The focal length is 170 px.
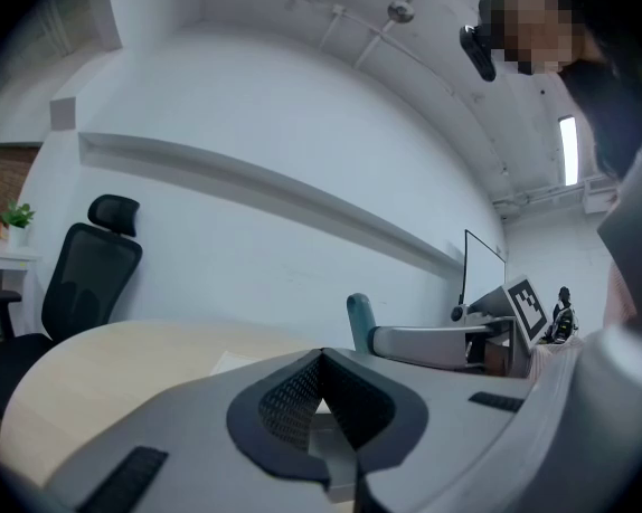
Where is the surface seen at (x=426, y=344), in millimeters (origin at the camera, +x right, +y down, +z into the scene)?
(78, 65, 103)

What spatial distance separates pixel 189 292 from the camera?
68.9cm

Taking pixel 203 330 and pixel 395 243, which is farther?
pixel 395 243

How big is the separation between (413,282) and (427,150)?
1282 millimetres

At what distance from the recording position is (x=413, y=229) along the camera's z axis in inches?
42.21

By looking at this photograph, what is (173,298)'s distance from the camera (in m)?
0.658

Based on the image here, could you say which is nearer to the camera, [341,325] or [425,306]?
[341,325]

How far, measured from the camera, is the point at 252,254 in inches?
31.99

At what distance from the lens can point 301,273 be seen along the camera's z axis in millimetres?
902

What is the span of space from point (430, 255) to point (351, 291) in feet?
2.765

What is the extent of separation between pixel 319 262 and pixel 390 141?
1081 millimetres

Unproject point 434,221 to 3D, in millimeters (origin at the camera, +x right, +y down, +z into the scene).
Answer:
(917, -287, 1204)

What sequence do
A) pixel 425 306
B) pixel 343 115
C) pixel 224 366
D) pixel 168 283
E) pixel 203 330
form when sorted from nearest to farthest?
pixel 224 366 → pixel 203 330 → pixel 168 283 → pixel 343 115 → pixel 425 306

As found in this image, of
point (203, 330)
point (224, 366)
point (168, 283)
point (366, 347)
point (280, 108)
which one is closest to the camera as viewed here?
point (366, 347)

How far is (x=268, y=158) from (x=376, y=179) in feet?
2.114

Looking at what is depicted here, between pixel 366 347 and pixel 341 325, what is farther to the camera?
pixel 341 325

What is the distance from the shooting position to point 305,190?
84.6cm

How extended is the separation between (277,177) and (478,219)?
2435 mm

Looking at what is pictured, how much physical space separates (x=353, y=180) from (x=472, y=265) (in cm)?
122.3

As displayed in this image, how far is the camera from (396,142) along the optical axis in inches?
44.54

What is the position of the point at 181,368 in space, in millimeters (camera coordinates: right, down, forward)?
(-342, 271, 295)

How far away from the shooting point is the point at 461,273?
1.538 m

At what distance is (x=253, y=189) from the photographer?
2.720 feet
